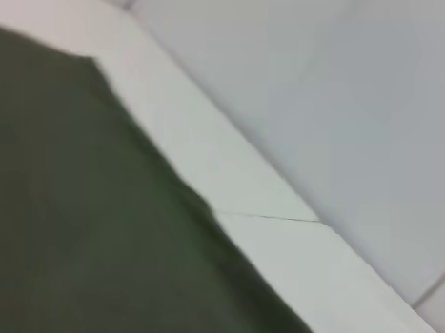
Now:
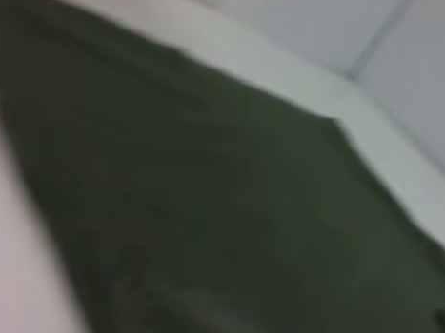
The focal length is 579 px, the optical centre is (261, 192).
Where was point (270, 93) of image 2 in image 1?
[0, 25]
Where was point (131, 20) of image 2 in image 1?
out of view
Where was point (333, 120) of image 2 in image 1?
[93, 59]
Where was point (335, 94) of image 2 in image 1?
[103, 28]
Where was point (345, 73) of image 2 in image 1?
[119, 3]
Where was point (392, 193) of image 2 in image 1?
[162, 145]
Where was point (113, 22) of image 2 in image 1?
out of view
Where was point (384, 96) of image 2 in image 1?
[164, 31]
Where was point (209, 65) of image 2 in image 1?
out of view
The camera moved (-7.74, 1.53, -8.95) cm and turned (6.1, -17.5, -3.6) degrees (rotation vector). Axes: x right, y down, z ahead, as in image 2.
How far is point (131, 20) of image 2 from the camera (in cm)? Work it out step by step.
Match in image 1: out of view, so can't triangulate
Estimated depth ≈ 69.4 cm
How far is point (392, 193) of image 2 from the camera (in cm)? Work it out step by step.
Match in image 1: (162, 145)
Lens distortion: small
Without the rotation = (162, 145) rotated by (-6.1, 17.5, 3.6) degrees = (342, 207)
Shift in x = 342 - 392 = -50 px
Pixels from centre = 342 - 261 = 81 px
Depth = (focal length * move right - pixels from centre * move ahead) / shift = (579 * (-7.74) - 81 * (-8.95)) / (-50) = (-4481.46 - (-724.95)) / (-50) = -3756.51 / (-50) = 75.1 cm
